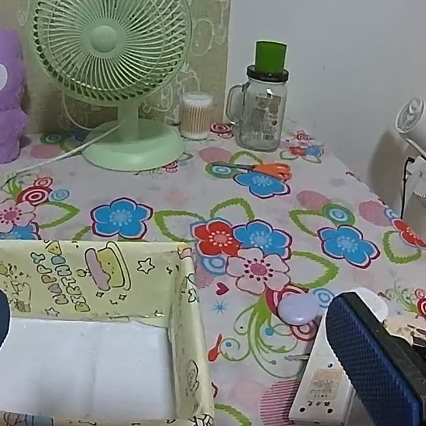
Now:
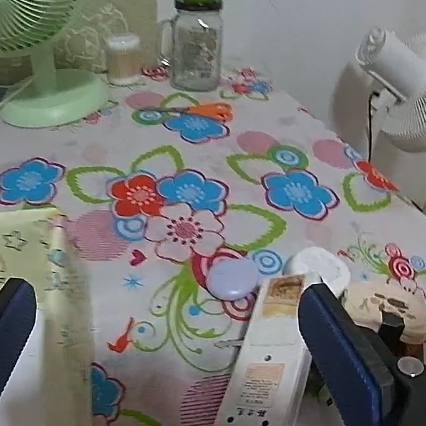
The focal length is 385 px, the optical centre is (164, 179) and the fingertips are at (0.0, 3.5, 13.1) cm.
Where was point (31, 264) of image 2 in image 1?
[156, 285]
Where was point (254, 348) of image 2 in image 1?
[319, 358]
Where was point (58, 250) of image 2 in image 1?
[191, 274]
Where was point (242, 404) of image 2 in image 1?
[311, 398]
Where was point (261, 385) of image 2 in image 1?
[325, 384]
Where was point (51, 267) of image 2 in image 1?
[188, 287]
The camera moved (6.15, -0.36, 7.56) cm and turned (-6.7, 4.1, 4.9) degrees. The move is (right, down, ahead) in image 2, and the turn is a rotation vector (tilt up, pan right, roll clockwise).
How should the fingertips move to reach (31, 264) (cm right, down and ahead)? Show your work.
Match in image 1: (156, 285)
Lens distortion: too large to triangulate
Depth by eye ≈ 23.7 cm
Right of the camera ≈ -8.7 cm
Down from the camera ≈ 5.6 cm
Offset = (right, down, depth) − fingertips = (-8.7, 5.6, 23.7) − (0.0, 3.5, 13.1) = (-8.7, 2.1, 10.6) cm
Would the fingertips close on that exact spot? no
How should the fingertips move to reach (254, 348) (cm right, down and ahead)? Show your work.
Match in image 1: (319, 358)
Lens distortion: too large to triangulate
Depth by eye ≈ 22.5 cm
Right of the camera ≈ 5.8 cm
Down from the camera ≈ 10.8 cm
Offset = (right, down, depth) − fingertips = (5.8, 10.8, 22.5) − (0.0, 3.5, 13.1) = (5.8, 7.3, 9.4) cm
Would the fingertips close on that exact spot? no
